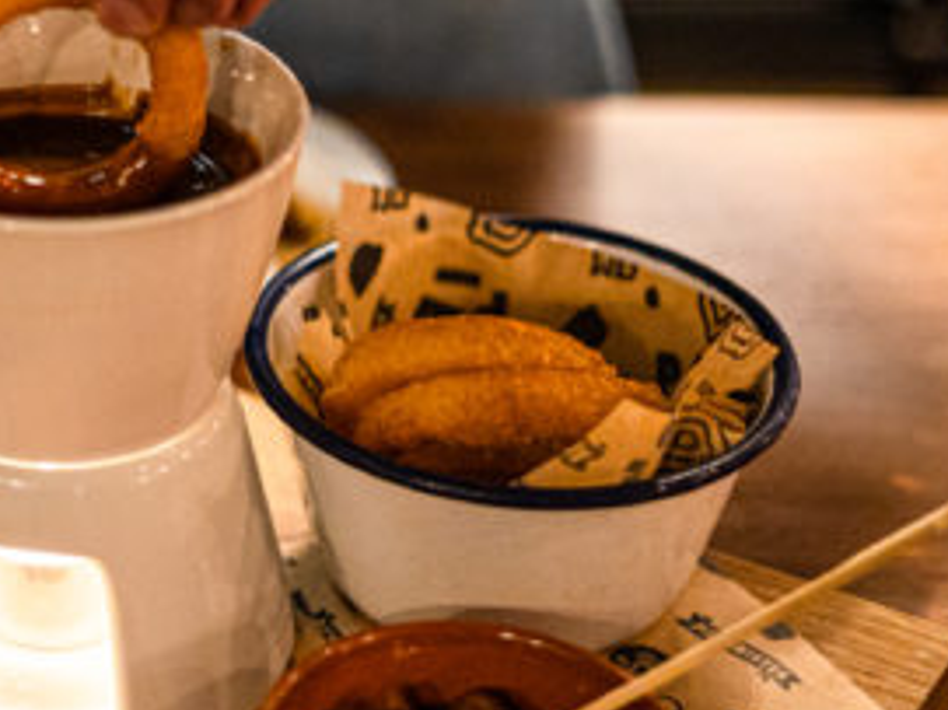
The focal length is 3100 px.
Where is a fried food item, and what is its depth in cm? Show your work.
Location: (470, 393)
Opposite edges: (320, 400), (655, 393)
Span in pixels = sqrt((655 - 320)^2 + (400 - 393)^2) = 335 px
True span ≈ 7.1 cm
Distance = focal length * true span / span in pixels = 3100 * 7.1 / 335 = 65.7 cm
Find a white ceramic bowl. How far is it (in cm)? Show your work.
Location: (508, 529)
Opposite edges: (306, 473), (718, 515)
Span in pixels = sqrt((718 - 306)^2 + (515 - 473)^2) = 414 px
True span ≈ 8.7 cm
Distance = focal length * true span / span in pixels = 3100 * 8.7 / 414 = 65.1 cm
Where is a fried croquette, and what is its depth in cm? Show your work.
Location: (491, 417)
Opposite edges: (351, 438), (659, 396)
Span in pixels = sqrt((659 - 351)^2 + (438 - 396)^2) = 311 px
True span ≈ 6.6 cm
Distance = focal length * true span / span in pixels = 3100 * 6.6 / 311 = 65.8 cm
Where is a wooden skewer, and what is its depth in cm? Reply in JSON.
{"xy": [743, 627], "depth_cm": 62.0}
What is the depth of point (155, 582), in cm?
63.9
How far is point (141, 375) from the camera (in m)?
0.618
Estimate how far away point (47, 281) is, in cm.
59.5
